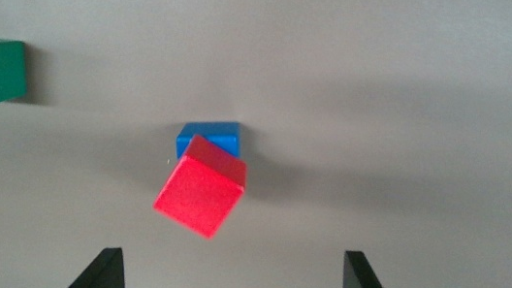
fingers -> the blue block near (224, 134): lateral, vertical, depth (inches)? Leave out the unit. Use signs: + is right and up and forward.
-0.8, 1.3, 6.0
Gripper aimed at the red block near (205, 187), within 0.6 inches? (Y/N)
N
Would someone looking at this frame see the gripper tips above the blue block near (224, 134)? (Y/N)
N
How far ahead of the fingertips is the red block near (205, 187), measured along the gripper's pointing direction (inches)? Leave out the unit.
4.2
